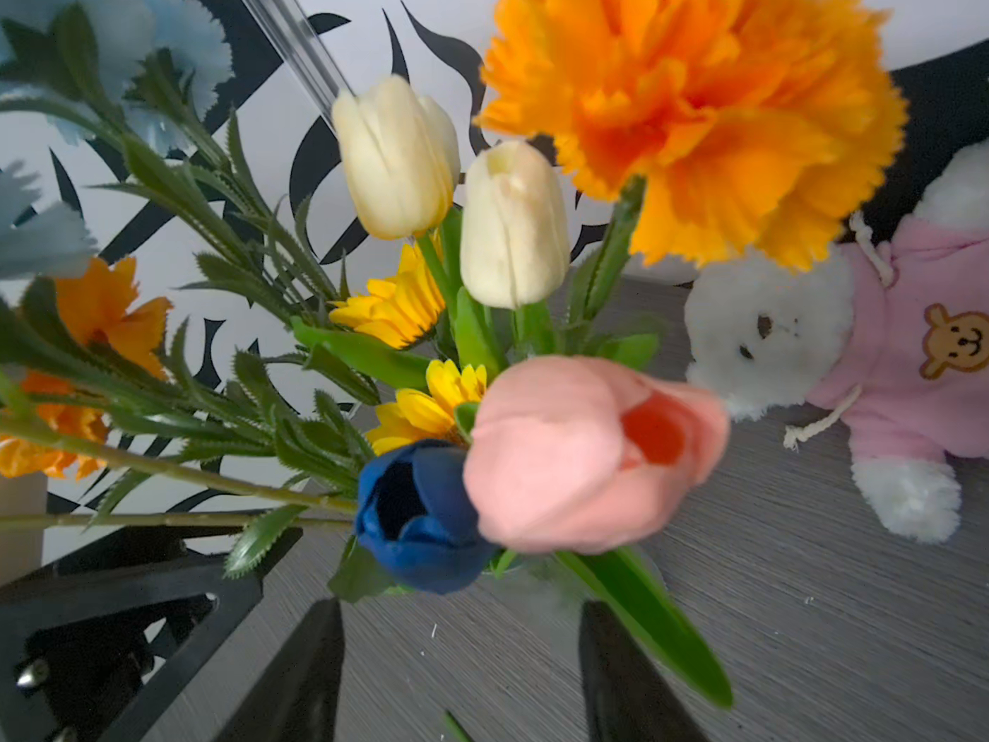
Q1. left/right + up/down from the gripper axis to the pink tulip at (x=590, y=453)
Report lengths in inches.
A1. 0.6 right and 1.8 up

